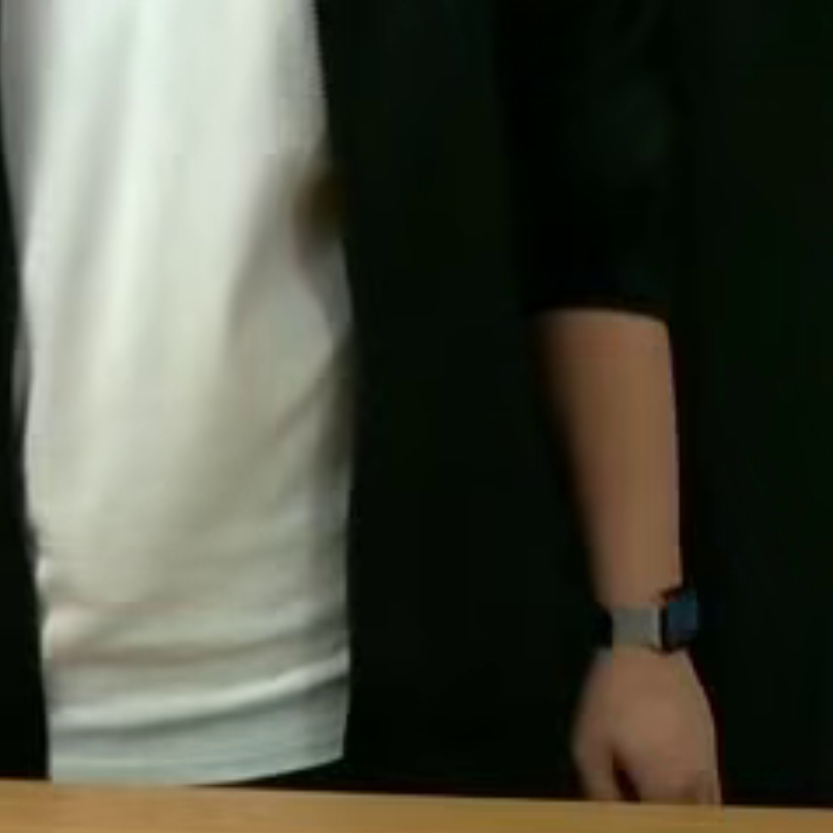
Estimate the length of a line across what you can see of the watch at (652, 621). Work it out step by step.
Actual size: about 5.2 cm
Edges: (603, 621), (698, 621)
Size in pixels = 698 - 603 = 95 px
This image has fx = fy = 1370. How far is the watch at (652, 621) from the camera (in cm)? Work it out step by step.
Depth = focal length * actual size / size in pixels = 1370 * 5.2 / 95 = 75.0 cm
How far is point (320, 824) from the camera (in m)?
0.666
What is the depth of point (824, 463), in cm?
90.7
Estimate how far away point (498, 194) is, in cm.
66.5
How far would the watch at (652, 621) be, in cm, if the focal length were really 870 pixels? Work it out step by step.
Depth = focal length * actual size / size in pixels = 870 * 5.2 / 95 = 47.6 cm
